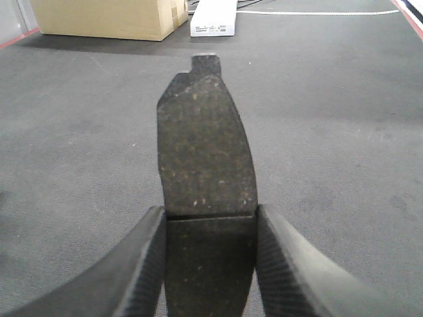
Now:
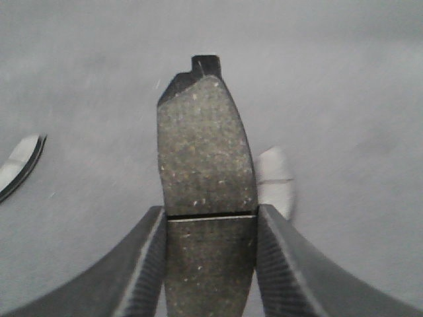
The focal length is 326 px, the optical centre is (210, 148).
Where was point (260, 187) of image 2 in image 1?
hidden
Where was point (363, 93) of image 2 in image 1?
[308, 158]
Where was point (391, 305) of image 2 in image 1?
on the gripper
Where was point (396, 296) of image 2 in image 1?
out of view
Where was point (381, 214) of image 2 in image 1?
hidden
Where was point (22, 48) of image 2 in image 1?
[15, 112]
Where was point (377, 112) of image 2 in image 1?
[319, 173]
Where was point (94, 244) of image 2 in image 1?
[52, 281]
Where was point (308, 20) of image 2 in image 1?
[267, 102]
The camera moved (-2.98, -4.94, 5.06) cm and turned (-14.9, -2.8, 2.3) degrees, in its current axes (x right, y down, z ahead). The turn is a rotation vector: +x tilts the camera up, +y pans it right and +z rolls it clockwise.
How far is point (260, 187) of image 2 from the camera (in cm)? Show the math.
In image 1: hidden, so can't triangulate
Estimated depth ≈ 36.5 cm
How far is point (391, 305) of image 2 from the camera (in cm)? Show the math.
In image 1: it moves with the camera, so can't triangulate
Estimated depth ≈ 6.5 cm
